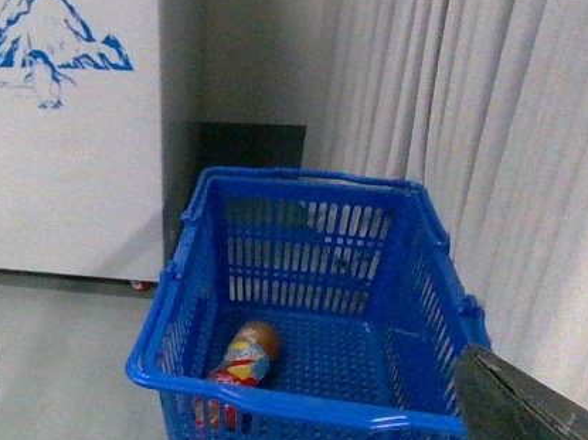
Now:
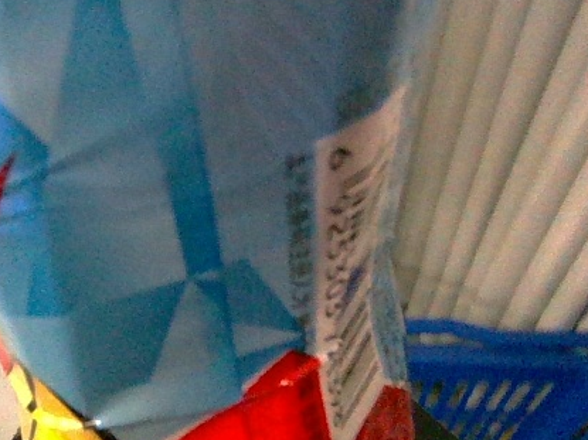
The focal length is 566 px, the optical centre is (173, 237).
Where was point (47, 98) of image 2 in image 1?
out of view
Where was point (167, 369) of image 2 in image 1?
out of view
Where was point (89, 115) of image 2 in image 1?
out of view
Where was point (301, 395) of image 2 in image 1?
out of view
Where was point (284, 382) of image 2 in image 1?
out of view
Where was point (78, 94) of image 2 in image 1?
out of view
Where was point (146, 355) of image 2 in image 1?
out of view
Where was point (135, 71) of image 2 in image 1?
out of view
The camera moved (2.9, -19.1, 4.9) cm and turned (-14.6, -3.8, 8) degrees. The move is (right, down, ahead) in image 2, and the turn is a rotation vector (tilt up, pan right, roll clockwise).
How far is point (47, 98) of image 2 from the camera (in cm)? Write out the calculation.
Match in image 1: out of view, so can't triangulate
Depth by eye ≈ 5.2 cm
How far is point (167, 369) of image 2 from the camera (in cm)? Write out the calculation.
Match in image 1: out of view, so can't triangulate
Depth by eye ≈ 6.1 cm
